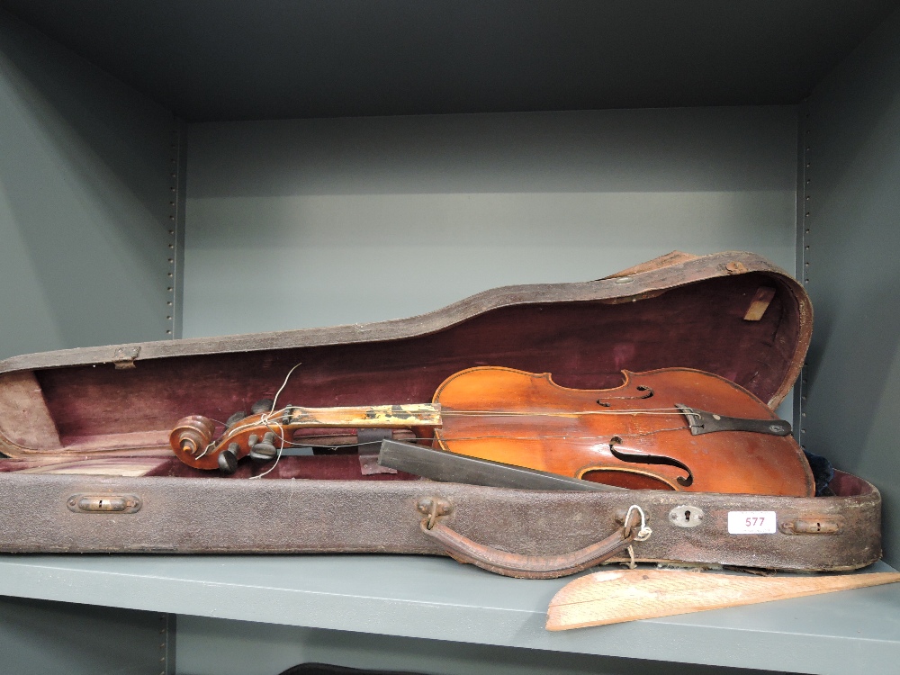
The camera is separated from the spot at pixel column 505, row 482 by 45 cm.
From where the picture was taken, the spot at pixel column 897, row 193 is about 47 cm away.
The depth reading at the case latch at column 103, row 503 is 44 cm.
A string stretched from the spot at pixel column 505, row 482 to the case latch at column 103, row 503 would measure 31 cm.
